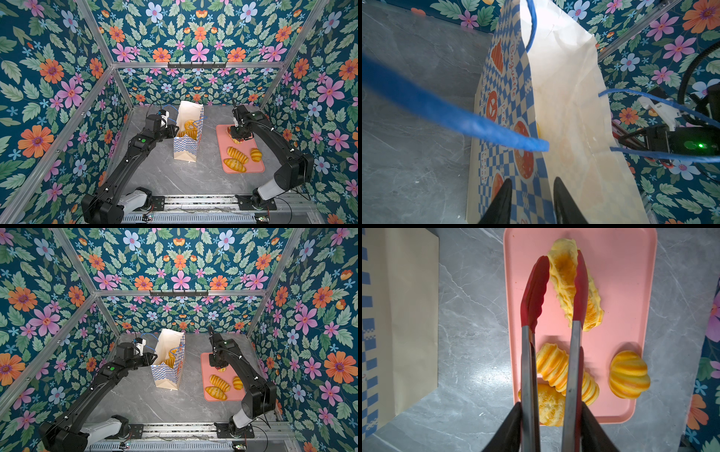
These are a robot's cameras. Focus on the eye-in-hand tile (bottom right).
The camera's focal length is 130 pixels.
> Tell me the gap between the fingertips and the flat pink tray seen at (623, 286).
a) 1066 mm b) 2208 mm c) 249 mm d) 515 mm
c) 249 mm
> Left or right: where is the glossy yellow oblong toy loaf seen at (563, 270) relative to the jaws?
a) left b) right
b) right
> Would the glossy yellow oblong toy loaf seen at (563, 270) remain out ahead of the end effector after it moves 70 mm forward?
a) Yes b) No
a) Yes
